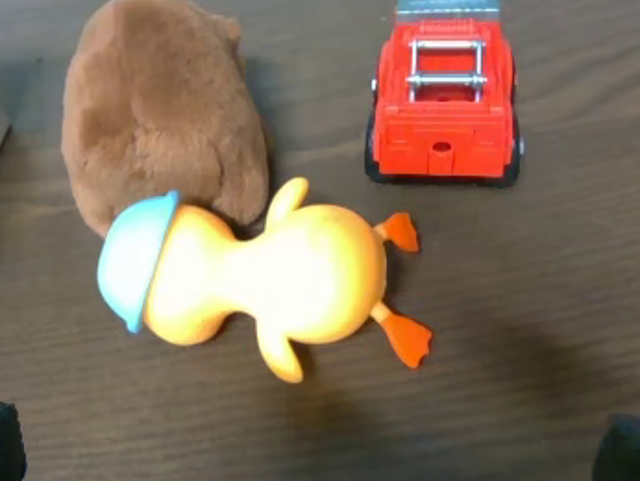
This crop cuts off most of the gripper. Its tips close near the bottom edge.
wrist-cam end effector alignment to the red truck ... 5.5 centimeters right and 1.3 centimeters up.
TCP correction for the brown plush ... 5.3 centimeters left and 1.3 centimeters up.
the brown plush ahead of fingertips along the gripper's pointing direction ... 15.5 centimeters.
